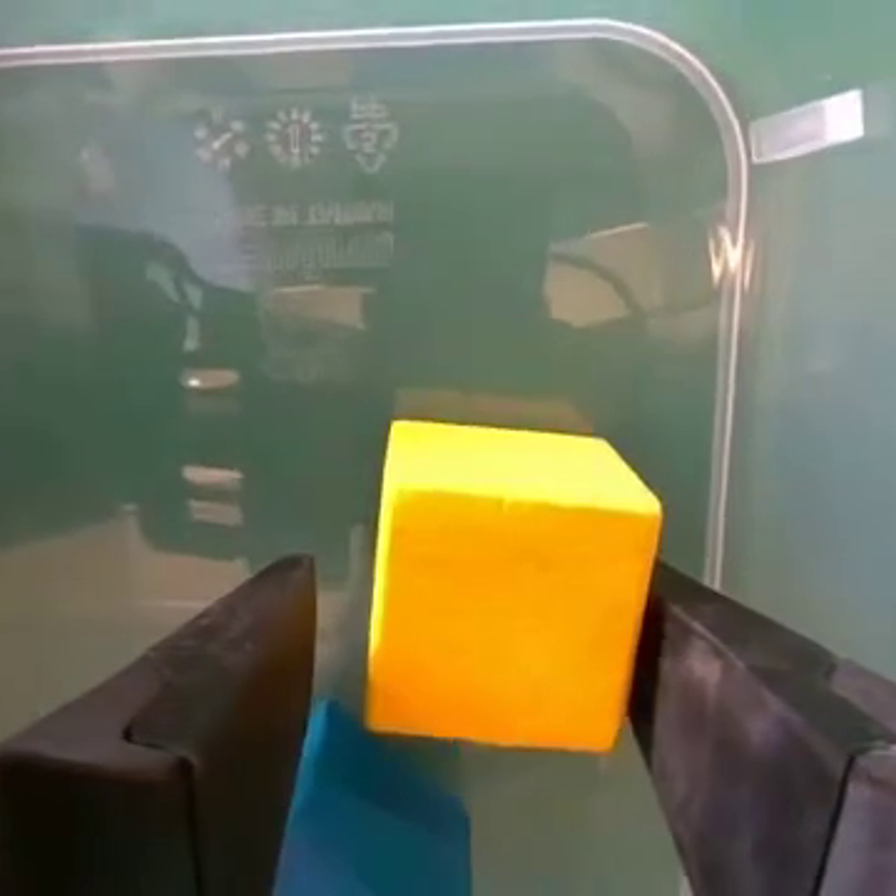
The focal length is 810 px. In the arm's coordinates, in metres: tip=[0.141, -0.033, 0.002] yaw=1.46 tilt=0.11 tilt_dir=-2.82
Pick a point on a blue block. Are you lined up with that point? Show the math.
Blue block: pixel (379, 825)
Where the gripper would land: (473, 595)
Error right in the image ≈ -0.013 m
Error up in the image ≈ -0.034 m
Image right, in the arm's axes = (cos(yaw), sin(yaw)) = (cos(1.46), sin(1.46)) = (0.111, 0.994)
Image up, in the arm's axes = (-sin(yaw), cos(yaw)) = (-0.994, 0.111)
Move = error right × image right + error up × image up = -0.013 × (0.111, 0.994) + (-0.034) × (-0.994, 0.111) = (0.032, -0.017) m
Target = tip + move = (0.141, -0.033) + (0.032, -0.017) = (0.173, -0.050) m
Length of the move = √(0.032² + (-0.017)²) = 0.036 m
Lined up (within 0.02 m)? 0.036 ≥ 0.02, so no
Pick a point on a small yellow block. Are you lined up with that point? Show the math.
Small yellow block: pixel (518, 531)
Where the gripper would land: (473, 595)
Error right in the image ≈ 0.004 m
Error up in the image ≈ 0.016 m
Image right, in the arm's axes = (cos(yaw), sin(yaw)) = (cos(1.46), sin(1.46)) = (0.111, 0.994)
Image up, in the arm's axes = (-sin(yaw), cos(yaw)) = (-0.994, 0.111)
Move = error right × image right + error up × image up = 0.004 × (0.111, 0.994) + 0.016 × (-0.994, 0.111) = (-0.015, 0.006) m
Target = tip + move = (0.141, -0.033) + (-0.015, 0.006) = (0.126, -0.027) m
Length of the move = √((-0.015)² + 0.006²) = 0.016 m
Lined up (within 0.02 m)? 0.016 < 0.02, so yes
